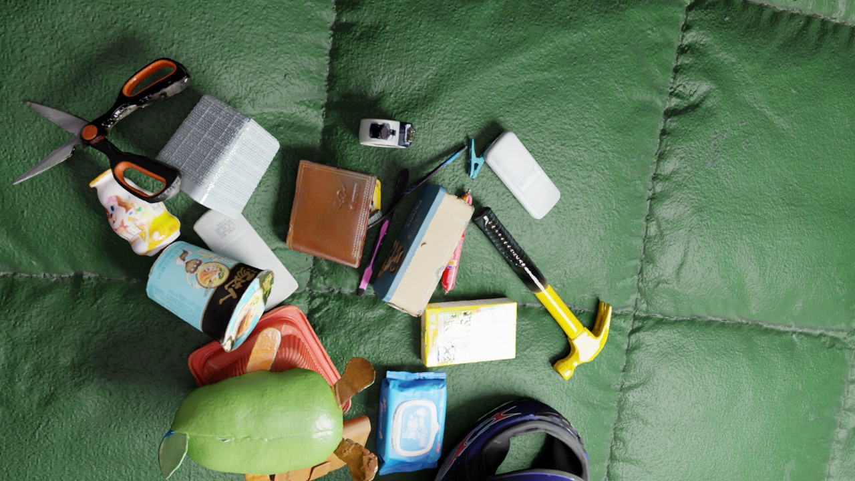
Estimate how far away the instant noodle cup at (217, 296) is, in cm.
74.1
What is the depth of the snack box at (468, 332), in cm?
89.4
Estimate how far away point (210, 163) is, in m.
0.68
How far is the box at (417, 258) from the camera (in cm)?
82.4
